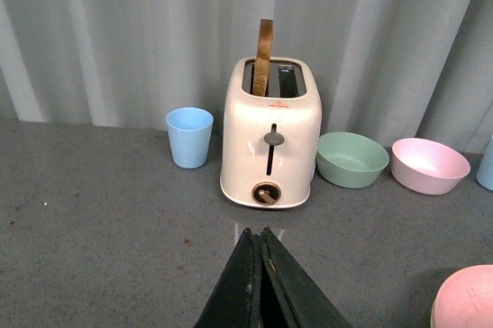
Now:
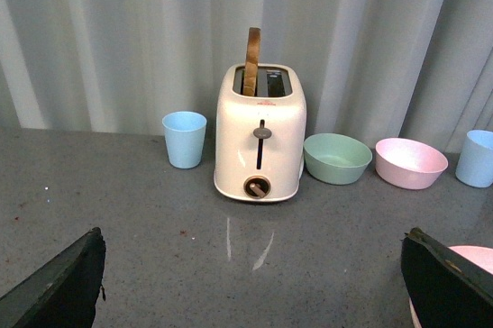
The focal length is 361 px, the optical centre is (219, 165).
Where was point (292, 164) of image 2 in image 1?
[304, 170]
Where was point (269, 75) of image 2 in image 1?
[280, 69]
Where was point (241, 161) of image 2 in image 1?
[249, 166]
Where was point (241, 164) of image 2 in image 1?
[250, 169]
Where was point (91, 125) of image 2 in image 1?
[91, 118]
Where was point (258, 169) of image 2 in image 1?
[267, 175]
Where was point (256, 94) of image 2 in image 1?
[267, 92]
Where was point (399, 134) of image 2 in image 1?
[417, 133]
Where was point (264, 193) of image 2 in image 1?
[274, 199]
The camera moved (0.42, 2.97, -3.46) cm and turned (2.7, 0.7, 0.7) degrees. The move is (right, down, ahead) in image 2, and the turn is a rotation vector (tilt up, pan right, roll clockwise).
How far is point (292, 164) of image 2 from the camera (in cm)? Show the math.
Match in image 1: (304, 170)
Lens distortion: small
Without the rotation = (304, 170) rotated by (-2.7, -0.7, -0.7) degrees = (300, 186)
Parallax in y = 186 - 164 = 22 px
Pixels from centre = 186 - 165 = 21 px
Depth = (focal length · move down - pixels from centre · move ahead) / parallax = (361 · 2.97 - 21 · (-3.46)) / 22 = (1072.17 - (-72.66)) / 22 = 1144.83 / 22 = 52.0 cm
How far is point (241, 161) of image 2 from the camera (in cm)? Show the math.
Match in image 1: (249, 166)
Lens distortion: small
Without the rotation = (249, 166) rotated by (-2.7, -0.7, -0.7) degrees = (245, 183)
Parallax in y = 183 - 161 = 22 px
Pixels from centre = 183 - 165 = 18 px
Depth = (focal length · move down - pixels from centre · move ahead) / parallax = (361 · 2.97 - 18 · (-3.46)) / 22 = (1072.17 - (-62.28)) / 22 = 1134.45 / 22 = 51.6 cm
